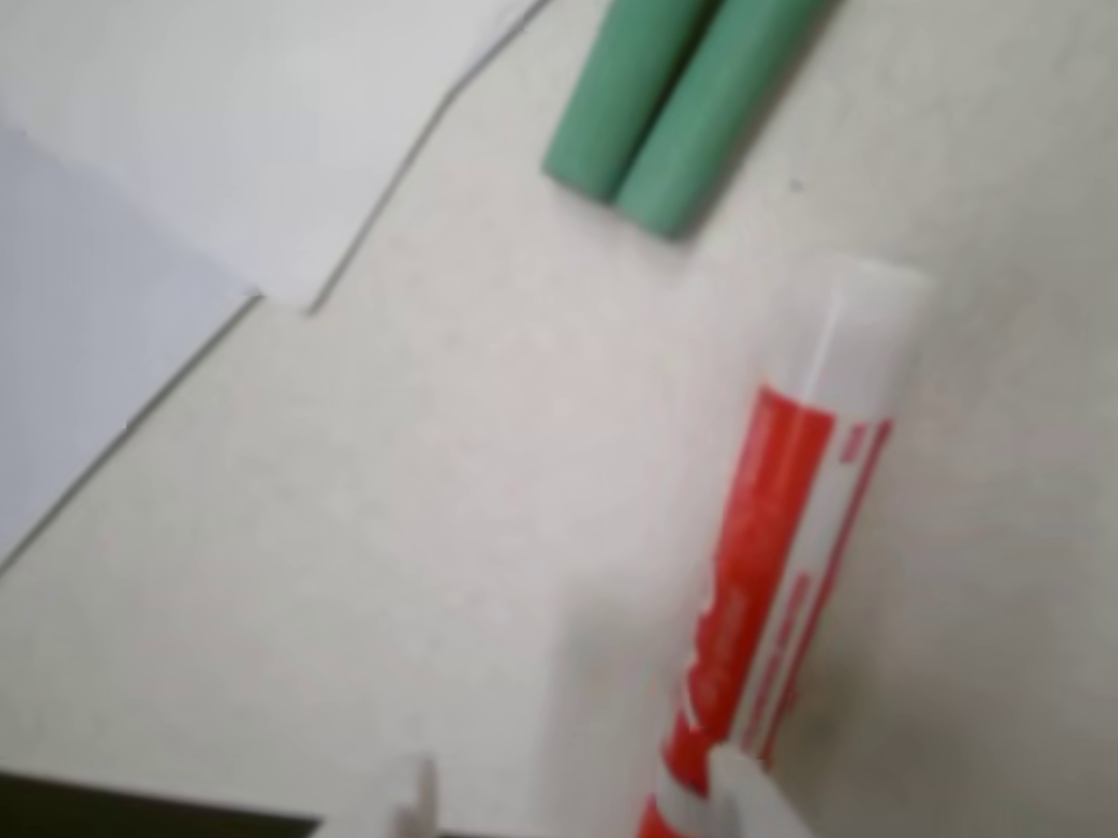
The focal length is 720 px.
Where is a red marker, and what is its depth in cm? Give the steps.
Location: (818, 427)
Edge pixels: (716, 566), (825, 598)
Size in pixels = √((825 − 716)² + (598 − 566)²) = 114 px
Actual size ≈ 1.5 cm
Distance from the camera = focal length × actual size ÷ size in pixels = 720 × 1.5 ÷ 114 = 9.5 cm
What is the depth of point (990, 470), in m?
0.11
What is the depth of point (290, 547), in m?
0.11
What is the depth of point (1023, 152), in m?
0.09
